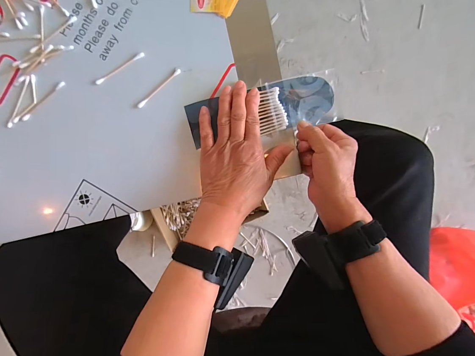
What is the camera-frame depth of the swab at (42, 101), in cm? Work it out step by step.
Edges: (21, 120), (64, 82)
Physical span across the line of sight ≈ 7.6 cm
Span in the image = √((64 − 21)² + (120 − 82)²) = 57 px
Focal length ≈ 240 px
Depth = focal length × physical span / span in the image = 240 × 7.6 / 57 = 32.0 cm
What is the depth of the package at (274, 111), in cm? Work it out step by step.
Edges: (190, 130), (334, 94)
Physical span across the line of sight ≈ 19.7 cm
Span in the image = √((334 − 190)² + (130 − 94)²) = 148 px
Depth = focal length × physical span / span in the image = 240 × 19.7 / 148 = 31.9 cm
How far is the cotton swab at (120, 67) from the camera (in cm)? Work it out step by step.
Edges: (95, 84), (144, 53)
Physical span across the line of sight ≈ 7.5 cm
Span in the image = √((144 − 95)² + (84 − 53)²) = 58 px
Depth = focal length × physical span / span in the image = 240 × 7.5 / 58 = 31.0 cm
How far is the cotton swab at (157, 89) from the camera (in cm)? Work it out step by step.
Edges: (137, 108), (180, 69)
Physical span across the line of sight ≈ 7.5 cm
Span in the image = √((180 − 137)² + (108 − 69)²) = 58 px
Depth = focal length × physical span / span in the image = 240 × 7.5 / 58 = 31.0 cm
